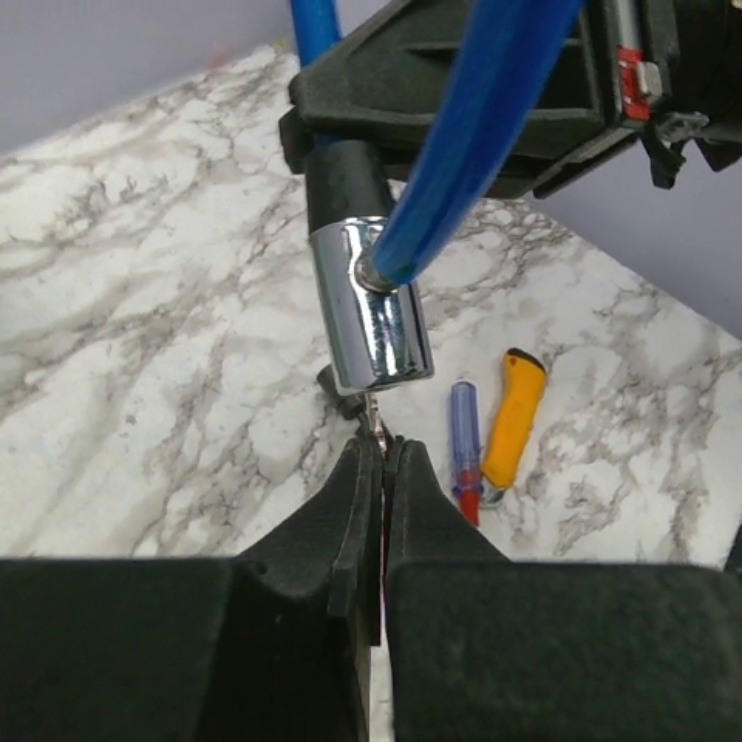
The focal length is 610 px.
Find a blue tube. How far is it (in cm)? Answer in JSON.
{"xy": [309, 31], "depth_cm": 15.3}
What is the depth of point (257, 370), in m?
0.48
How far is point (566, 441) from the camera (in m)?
0.51
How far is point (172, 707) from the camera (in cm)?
3.2
